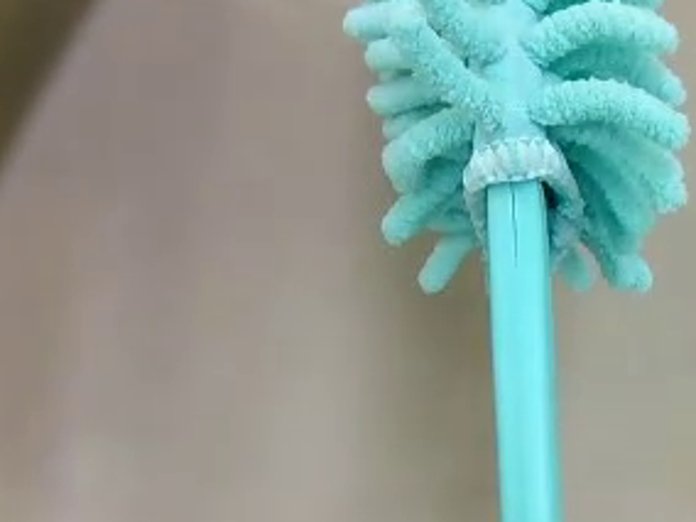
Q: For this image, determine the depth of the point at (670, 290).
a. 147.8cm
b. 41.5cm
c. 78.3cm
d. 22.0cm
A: b
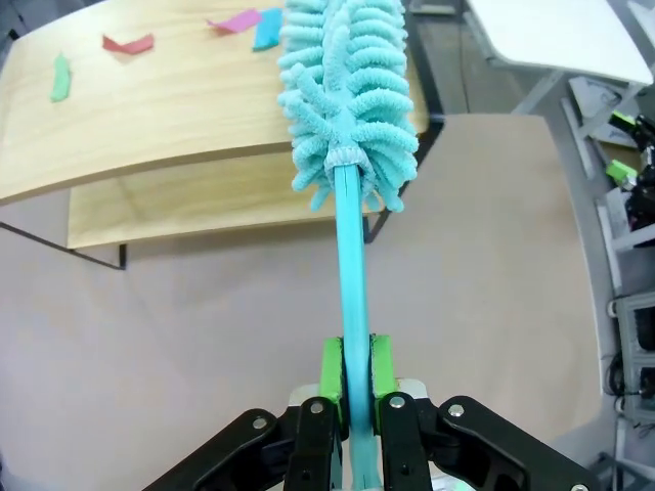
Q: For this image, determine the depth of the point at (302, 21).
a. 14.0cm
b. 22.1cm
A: a
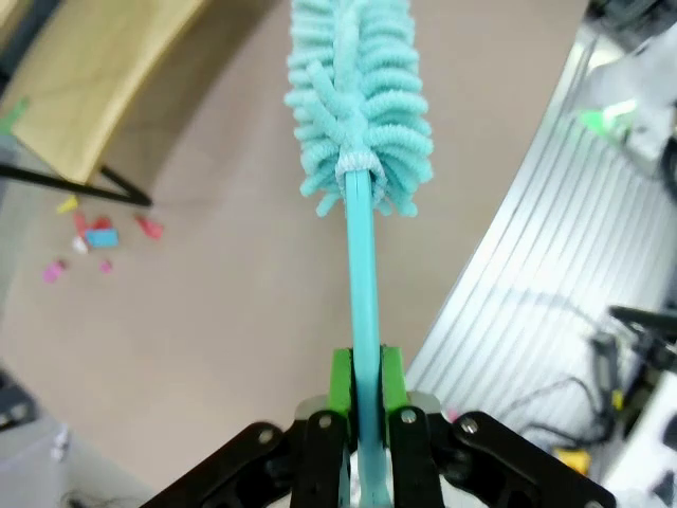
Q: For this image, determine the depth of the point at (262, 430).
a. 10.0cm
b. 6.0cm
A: a
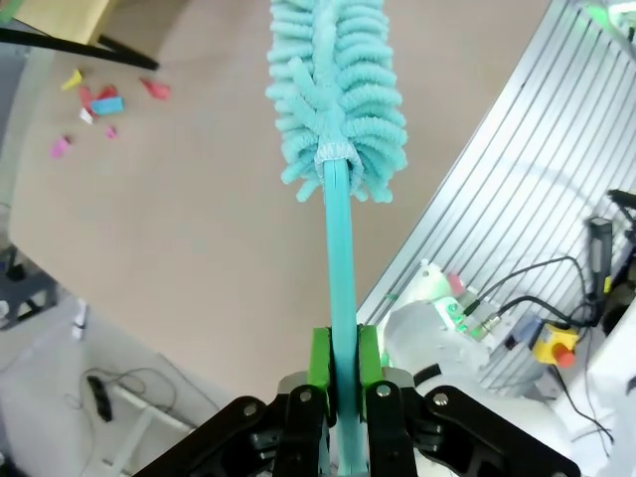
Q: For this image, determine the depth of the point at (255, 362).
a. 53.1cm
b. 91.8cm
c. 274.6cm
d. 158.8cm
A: a
